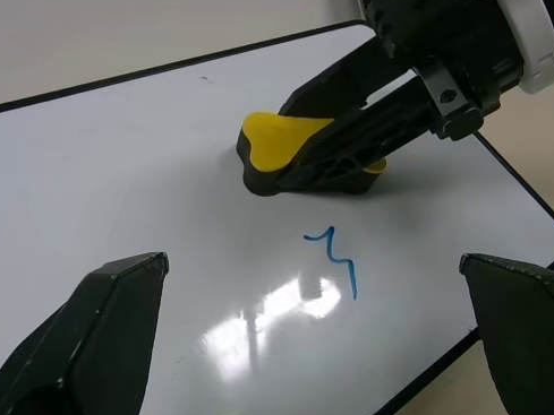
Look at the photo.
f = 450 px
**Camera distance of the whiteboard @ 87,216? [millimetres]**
roughly 183 millimetres

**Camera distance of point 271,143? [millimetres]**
roughly 205 millimetres

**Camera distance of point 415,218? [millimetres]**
roughly 226 millimetres

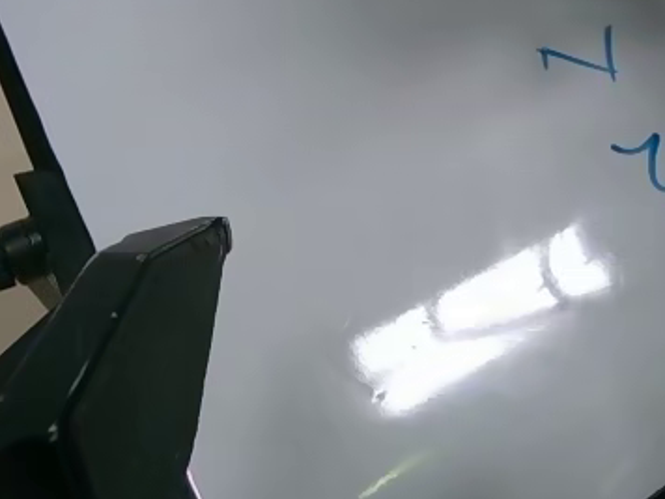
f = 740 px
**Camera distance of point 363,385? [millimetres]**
roughly 164 millimetres

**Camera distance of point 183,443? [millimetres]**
roughly 90 millimetres

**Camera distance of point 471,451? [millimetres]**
roughly 160 millimetres

